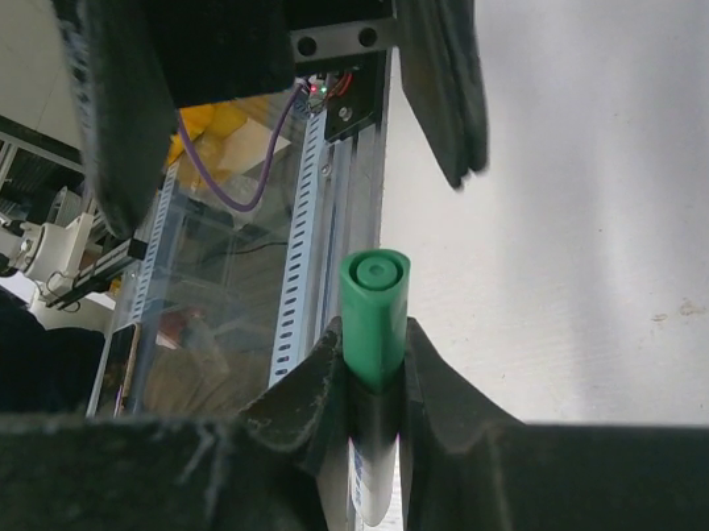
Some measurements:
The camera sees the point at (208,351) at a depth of 0.571 meters.
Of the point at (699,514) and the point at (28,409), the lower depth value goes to the point at (699,514).
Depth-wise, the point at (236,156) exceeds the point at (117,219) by 0.588 meters.
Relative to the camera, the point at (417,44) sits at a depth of 0.114 meters.
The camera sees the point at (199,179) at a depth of 0.748 meters.
